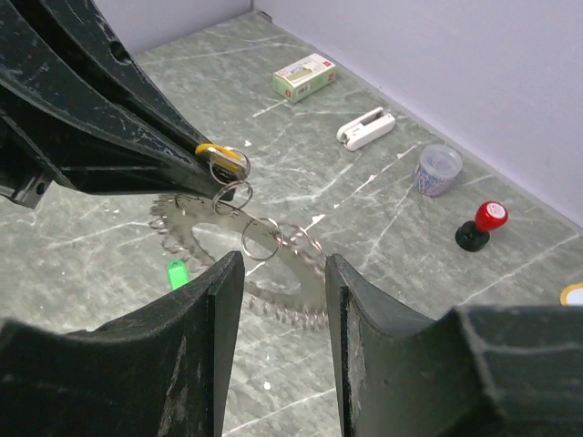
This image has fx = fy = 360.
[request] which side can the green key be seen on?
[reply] Left.
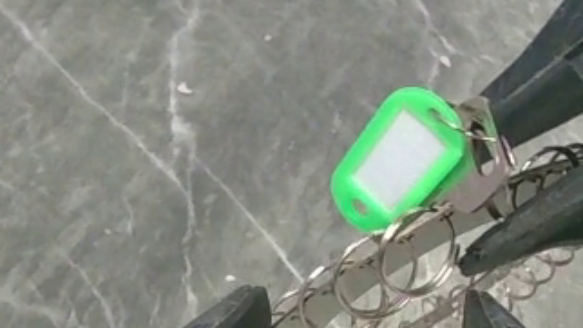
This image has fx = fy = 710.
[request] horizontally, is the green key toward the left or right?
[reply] Right.
